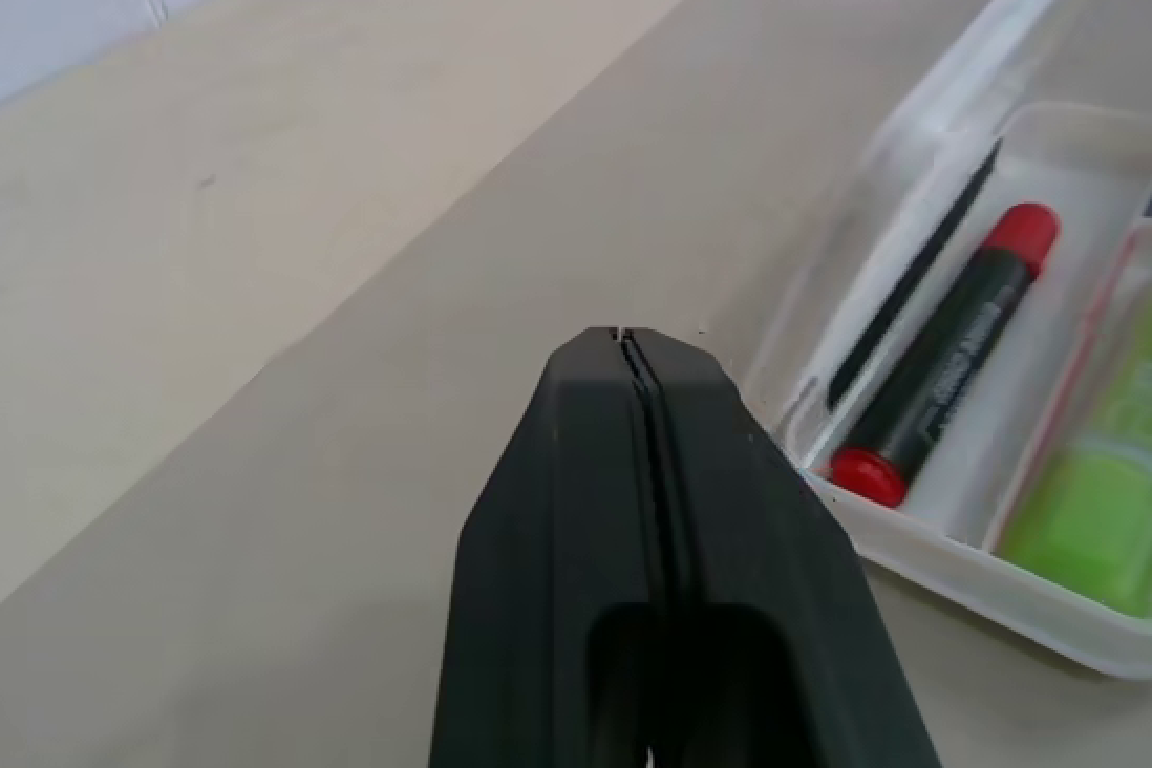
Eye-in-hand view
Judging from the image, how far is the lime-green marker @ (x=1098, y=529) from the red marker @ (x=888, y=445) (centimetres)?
4.2 centimetres
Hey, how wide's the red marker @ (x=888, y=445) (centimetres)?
1.6 centimetres
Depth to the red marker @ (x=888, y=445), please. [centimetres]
18.3 centimetres
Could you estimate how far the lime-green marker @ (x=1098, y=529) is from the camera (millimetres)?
159 millimetres
